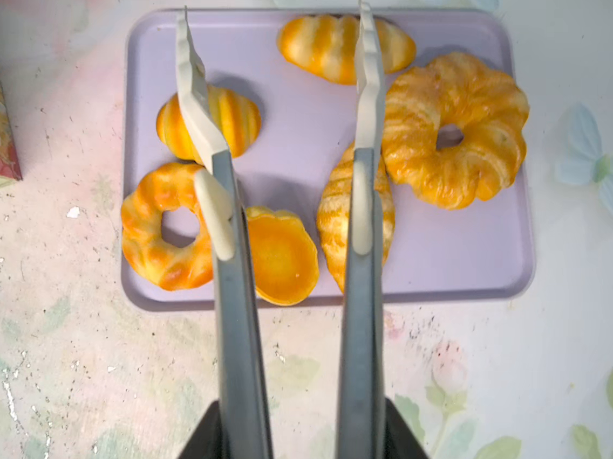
the point at x=569, y=234 camera range (cm): 37.0
the point at x=492, y=30-the point at x=371, y=286 closer to camera: point at x=371, y=286
the point at x=556, y=60 or the point at x=143, y=348 in front: point at x=143, y=348
the point at x=551, y=422 distance from viewpoint (cm): 35.4
the point at x=491, y=74 range from camera (cm): 33.5
spatial distance the point at x=371, y=286 to the point at x=492, y=30 (cm): 39.7
